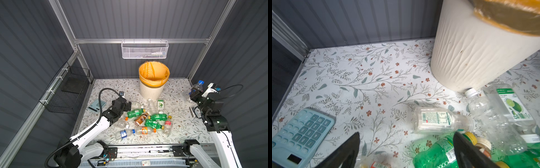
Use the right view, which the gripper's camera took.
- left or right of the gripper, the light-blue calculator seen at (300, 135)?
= left
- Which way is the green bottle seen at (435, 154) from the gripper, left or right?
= right
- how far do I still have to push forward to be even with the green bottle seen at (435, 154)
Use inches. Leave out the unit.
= 2.2
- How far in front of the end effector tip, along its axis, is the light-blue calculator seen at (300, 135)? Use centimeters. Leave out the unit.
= 10.7
